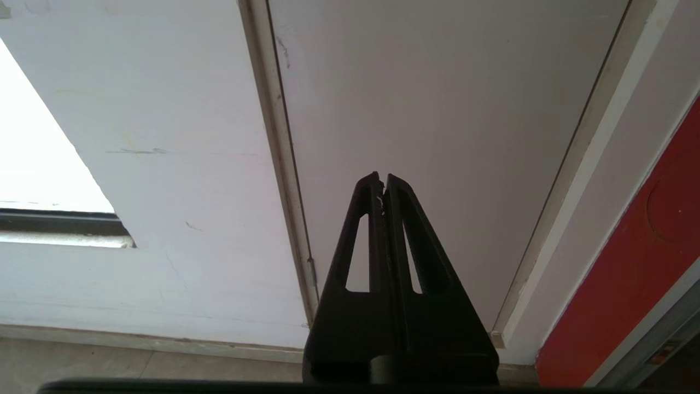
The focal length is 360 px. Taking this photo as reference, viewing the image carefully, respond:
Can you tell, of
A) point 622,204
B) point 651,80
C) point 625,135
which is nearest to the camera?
point 651,80

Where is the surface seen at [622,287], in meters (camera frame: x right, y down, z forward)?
(0.493, 0.156, 0.651)

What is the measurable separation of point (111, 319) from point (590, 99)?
1423 millimetres

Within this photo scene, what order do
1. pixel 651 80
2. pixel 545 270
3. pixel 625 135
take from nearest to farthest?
pixel 651 80 < pixel 625 135 < pixel 545 270

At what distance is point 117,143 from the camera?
2.229 feet

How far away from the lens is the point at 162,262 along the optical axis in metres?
0.92

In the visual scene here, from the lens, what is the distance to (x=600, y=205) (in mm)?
655

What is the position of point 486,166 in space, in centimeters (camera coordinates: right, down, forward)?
(25.0, -6.5, 66.4)

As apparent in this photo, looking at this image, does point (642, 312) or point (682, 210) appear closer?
point (682, 210)

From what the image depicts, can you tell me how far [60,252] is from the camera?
3.103ft

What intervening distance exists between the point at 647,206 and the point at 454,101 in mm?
369

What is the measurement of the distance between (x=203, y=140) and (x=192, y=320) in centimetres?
69.8

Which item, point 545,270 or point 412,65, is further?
point 545,270

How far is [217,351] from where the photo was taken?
1194mm

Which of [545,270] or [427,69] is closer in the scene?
[427,69]

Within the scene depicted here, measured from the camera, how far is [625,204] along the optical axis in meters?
0.65

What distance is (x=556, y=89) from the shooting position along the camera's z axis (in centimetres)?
55.9

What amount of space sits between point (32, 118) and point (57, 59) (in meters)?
0.28

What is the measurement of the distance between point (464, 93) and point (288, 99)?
0.966 feet

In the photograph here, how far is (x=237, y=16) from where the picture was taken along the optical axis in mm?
511

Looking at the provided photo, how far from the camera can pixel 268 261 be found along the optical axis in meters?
0.87

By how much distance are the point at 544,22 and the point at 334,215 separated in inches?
19.98

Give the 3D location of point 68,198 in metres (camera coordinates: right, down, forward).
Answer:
(-0.734, -0.008, 0.915)
